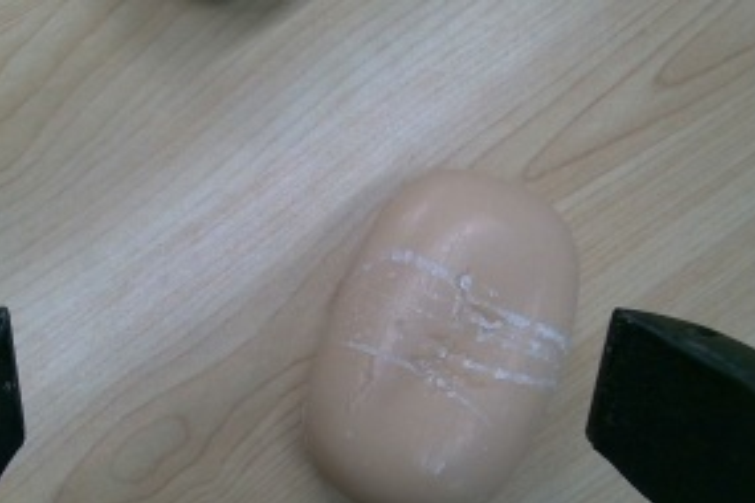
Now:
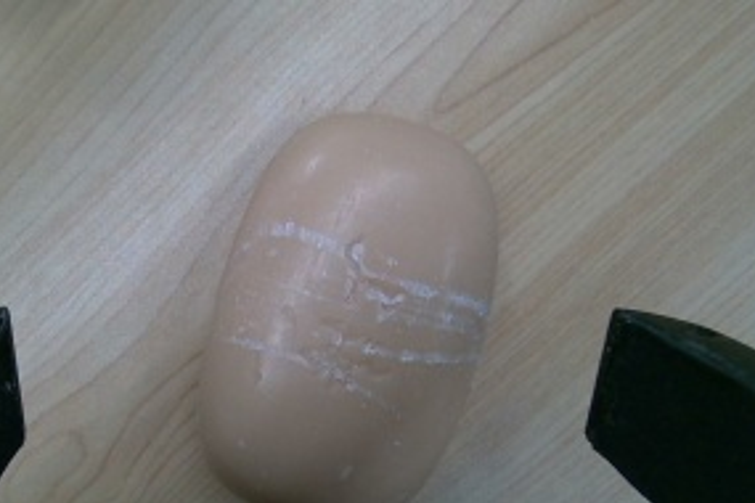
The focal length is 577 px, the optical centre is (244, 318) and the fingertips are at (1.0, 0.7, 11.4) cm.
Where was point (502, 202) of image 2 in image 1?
[581, 256]
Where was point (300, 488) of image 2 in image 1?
[396, 479]
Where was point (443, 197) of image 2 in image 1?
[538, 245]
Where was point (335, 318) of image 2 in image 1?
[441, 334]
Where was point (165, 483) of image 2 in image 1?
[258, 471]
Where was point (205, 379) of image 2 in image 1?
[317, 377]
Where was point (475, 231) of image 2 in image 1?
[561, 276]
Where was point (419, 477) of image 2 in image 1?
[498, 483]
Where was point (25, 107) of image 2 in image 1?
[173, 132]
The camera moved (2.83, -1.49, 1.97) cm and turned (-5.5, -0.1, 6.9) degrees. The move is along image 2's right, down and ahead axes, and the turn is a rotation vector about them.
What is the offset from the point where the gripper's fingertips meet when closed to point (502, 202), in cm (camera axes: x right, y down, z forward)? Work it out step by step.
Same point in image 1: (581, 256)
Lens distortion: small
Without the rotation = (581, 256) rotated by (5.5, 0.1, -6.9) degrees = (575, 158)
Parallax in x = 575 − 502 = 73 px
Pixels from centre = 575 − 244 = 331 px
Depth = (focal length × move right − pixels from centre × move ahead) ÷ parallax = (577 × 2.83 − 331 × 1.97) ÷ 73 = (1632.91 − 652.07) ÷ 73 = 980.84 ÷ 73 = 13.4 cm
Right of the camera = (x − centre x) × depth ÷ focal length = (502 − 244) × 13.4 ÷ 577 = 6.0 cm
Down from the camera = (y − centre y) × depth ÷ focal length = (202 − 318) × 13.4 ÷ 577 = -2.7 cm
From the fingertips = (right, down, depth) − fingertips = (6.0, -2.7, 13.4) − (1.0, 0.7, 11.4) = (5.0, -3.4, 2.0) cm
Is that point where the fingertips would close? no
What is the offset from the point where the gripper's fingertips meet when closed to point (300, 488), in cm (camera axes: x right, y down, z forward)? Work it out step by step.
Same point in image 1: (396, 479)
Lens distortion: small
Without the rotation = (396, 479) rotated by (5.5, 0.1, -6.9) degrees = (409, 402)
Parallax in x = 409 − 300 = 109 px
Pixels from centre = 409 − 244 = 165 px
Depth = (focal length × move right − pixels from centre × move ahead) ÷ parallax = (577 × 2.83 − 165 × 1.97) ÷ 109 = (1632.91 − 325.05) ÷ 109 = 1307.86 ÷ 109 = 12.0 cm
Right of the camera = (x − centre x) × depth ÷ focal length = (300 − 244) × 12.0 ÷ 577 = 1.2 cm
Down from the camera = (y − centre y) × depth ÷ focal length = (488 − 318) × 12.0 ÷ 577 = 3.5 cm
From the fingertips = (right, down, depth) − fingertips = (1.2, 3.5, 12.0) − (1.0, 0.7, 11.4) = (0.2, 2.8, 0.6) cm
Is that point where the fingertips would close? no
